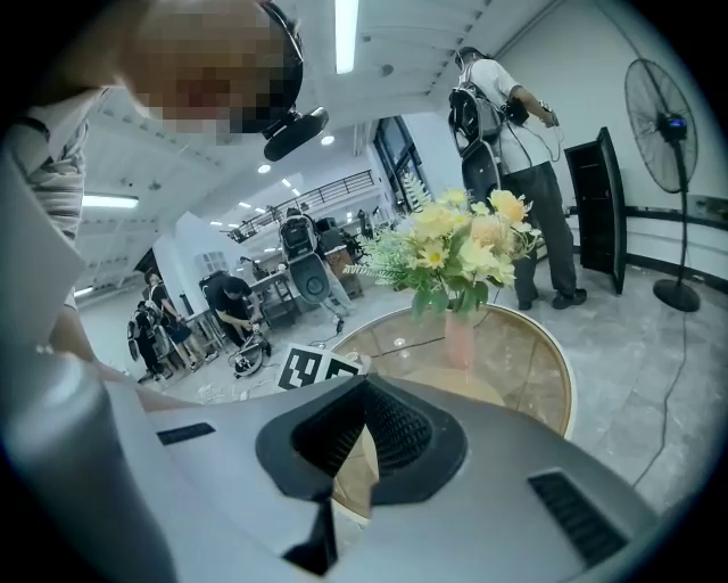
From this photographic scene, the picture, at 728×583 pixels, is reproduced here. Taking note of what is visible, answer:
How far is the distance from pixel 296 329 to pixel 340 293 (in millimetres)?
851

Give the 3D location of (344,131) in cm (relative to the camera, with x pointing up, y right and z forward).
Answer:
(579.1, -78.3, 493.3)

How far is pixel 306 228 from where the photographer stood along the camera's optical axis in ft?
4.856

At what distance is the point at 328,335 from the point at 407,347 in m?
1.185

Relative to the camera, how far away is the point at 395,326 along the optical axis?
2.034 feet

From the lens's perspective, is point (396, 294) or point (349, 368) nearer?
point (349, 368)

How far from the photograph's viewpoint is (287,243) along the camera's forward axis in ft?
4.714

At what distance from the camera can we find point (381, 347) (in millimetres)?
634

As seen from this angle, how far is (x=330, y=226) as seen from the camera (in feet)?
11.312

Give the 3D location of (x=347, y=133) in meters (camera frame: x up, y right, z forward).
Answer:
(5.798, -0.669, 5.059)

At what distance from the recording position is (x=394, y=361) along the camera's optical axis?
0.628 m

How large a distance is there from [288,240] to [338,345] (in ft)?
4.068

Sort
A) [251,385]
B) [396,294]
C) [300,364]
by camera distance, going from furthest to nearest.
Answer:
[396,294] → [251,385] → [300,364]

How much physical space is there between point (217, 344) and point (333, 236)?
2.700 meters

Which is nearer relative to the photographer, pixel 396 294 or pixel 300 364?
pixel 300 364

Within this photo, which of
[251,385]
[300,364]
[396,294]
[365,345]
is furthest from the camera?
[396,294]

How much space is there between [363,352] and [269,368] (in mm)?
1297

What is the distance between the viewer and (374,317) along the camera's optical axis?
1659 millimetres

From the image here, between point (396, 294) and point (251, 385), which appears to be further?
point (396, 294)

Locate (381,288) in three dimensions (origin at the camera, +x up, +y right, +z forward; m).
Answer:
(0.012, 0.232, 2.445)

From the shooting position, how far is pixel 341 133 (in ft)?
16.424

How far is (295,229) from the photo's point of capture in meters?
1.448

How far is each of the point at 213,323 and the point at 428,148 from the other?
203.49 inches
